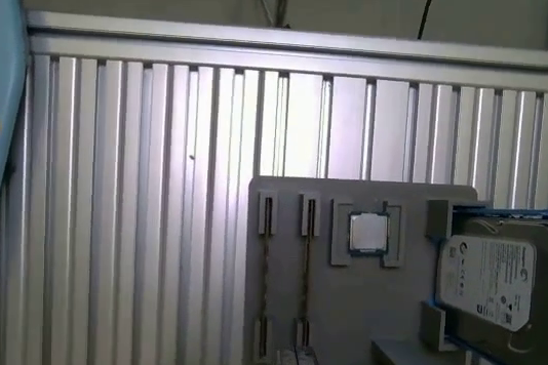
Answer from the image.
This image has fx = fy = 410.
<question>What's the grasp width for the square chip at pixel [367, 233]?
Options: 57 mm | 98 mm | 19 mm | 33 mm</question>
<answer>33 mm</answer>
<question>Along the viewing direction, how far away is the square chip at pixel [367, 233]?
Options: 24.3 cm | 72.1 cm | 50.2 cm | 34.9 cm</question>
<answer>34.9 cm</answer>
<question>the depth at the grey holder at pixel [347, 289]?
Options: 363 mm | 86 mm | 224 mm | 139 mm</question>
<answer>363 mm</answer>
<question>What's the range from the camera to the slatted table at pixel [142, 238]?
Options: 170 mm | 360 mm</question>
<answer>360 mm</answer>
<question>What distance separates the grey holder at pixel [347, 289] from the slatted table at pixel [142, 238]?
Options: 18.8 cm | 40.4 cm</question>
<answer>18.8 cm</answer>
